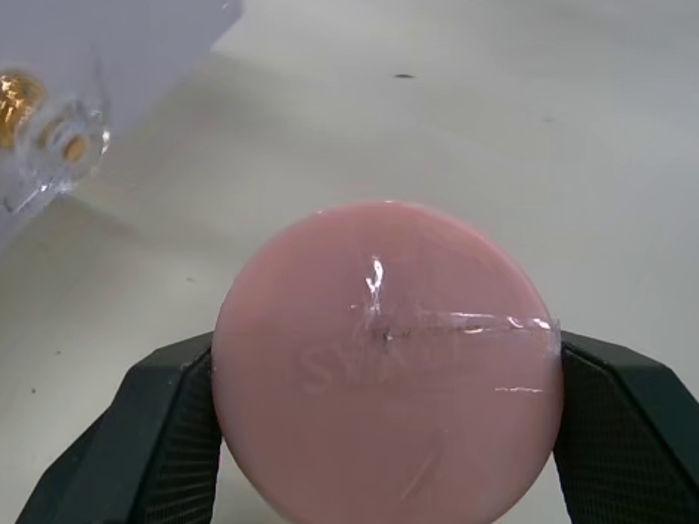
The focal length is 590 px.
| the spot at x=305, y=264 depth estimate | 9.1 cm |
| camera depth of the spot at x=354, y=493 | 8.3 cm |
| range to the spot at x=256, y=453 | 8.5 cm |
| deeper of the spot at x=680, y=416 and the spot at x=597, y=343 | The spot at x=597, y=343 |
